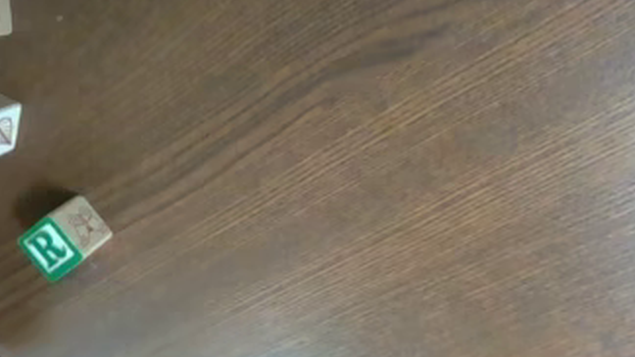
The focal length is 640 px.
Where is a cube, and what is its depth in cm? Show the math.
Position in the image: (65, 238)
Edge pixels: (33, 263), (96, 213)
Size in pixels = √((96 - 33)² + (263 - 213)²) = 80 px
True size ≈ 4.2 cm
Depth = focal length × true size / size in pixels = 640 × 4.2 / 80 = 33.6 cm
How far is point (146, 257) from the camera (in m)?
0.365
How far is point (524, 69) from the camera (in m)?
0.286
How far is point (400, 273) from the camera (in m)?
0.332
